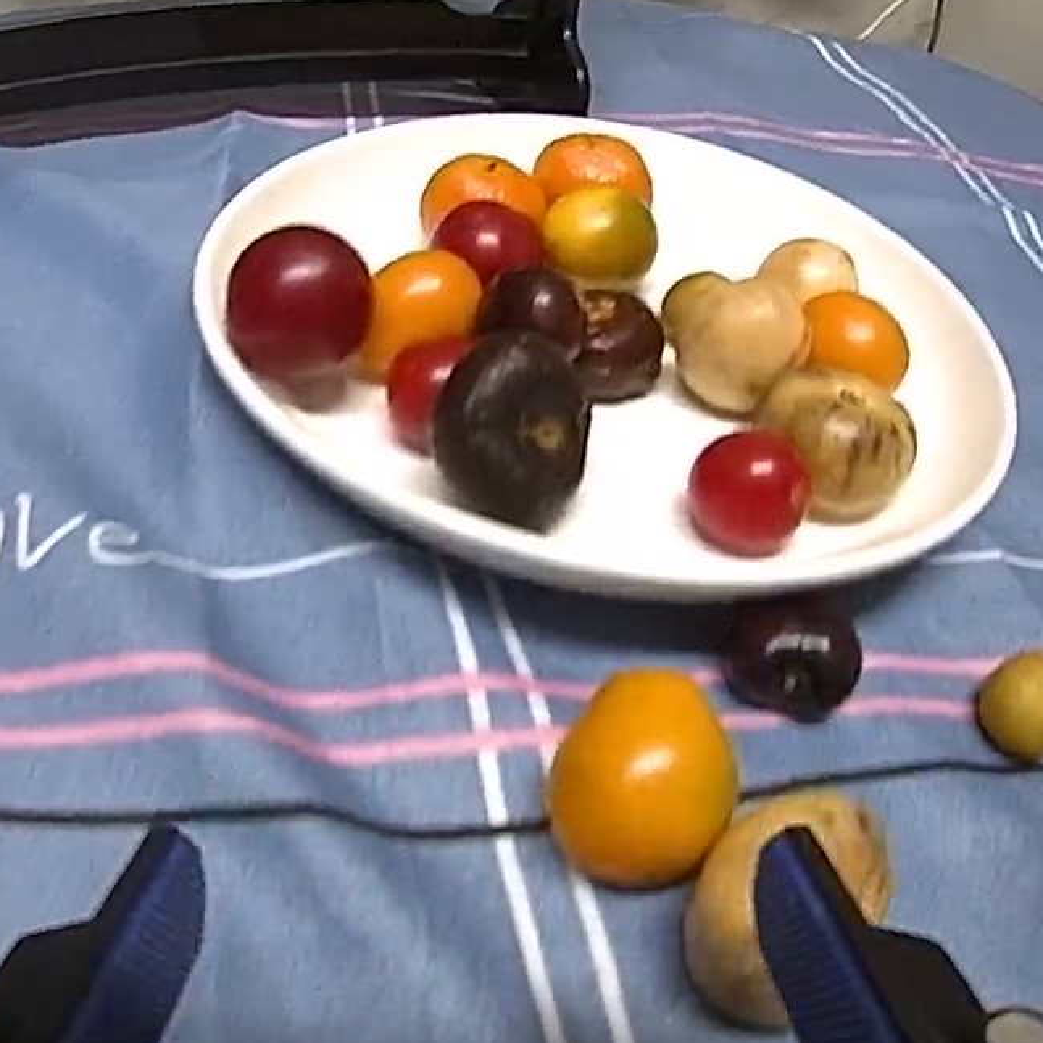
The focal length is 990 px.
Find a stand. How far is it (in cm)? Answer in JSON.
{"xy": [170, 39], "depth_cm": 37.4}
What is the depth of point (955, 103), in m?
0.522
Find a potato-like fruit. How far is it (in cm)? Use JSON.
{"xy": [724, 929], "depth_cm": 16.8}
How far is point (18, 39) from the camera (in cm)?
35.3
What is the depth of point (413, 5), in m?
0.394
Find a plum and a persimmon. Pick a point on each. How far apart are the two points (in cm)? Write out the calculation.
Plum: at (789, 658), depth ≈ 21.8 cm
Persimmon: at (640, 776), depth ≈ 18.0 cm
Gap in the image plane ≈ 4.5 cm
Depth gap = 21.8 - 18.0 = 3.8 cm
Total distance = sqrt(gap in the image plane^2 + depth gap^2) = sqrt(4.5^2 + 3.8^2) = 5.9 cm
